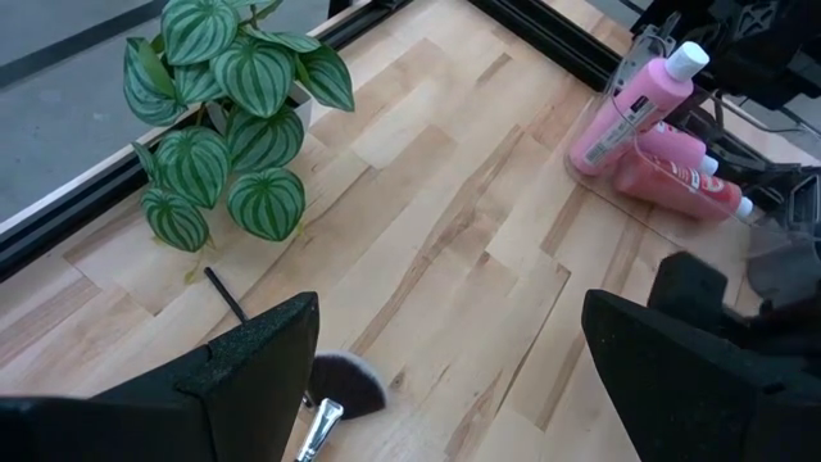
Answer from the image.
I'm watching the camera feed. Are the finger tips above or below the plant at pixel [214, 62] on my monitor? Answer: Below.
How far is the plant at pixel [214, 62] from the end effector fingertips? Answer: Roughly 10.5 inches.
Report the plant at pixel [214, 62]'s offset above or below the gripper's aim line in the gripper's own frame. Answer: Up: 2.8 inches.
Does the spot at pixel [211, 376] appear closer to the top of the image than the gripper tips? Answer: No.
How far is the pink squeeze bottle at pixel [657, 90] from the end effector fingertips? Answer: Roughly 14.9 inches.
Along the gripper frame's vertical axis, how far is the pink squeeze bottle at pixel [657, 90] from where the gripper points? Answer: Up: 2.0 inches.
